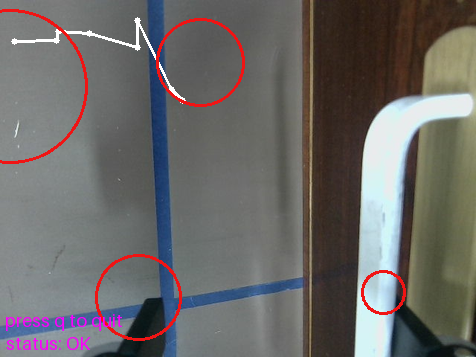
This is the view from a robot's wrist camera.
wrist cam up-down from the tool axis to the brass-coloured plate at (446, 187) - up by 5.6 cm
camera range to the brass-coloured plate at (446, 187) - 14.1 cm
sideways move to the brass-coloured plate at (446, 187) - right by 7.2 cm
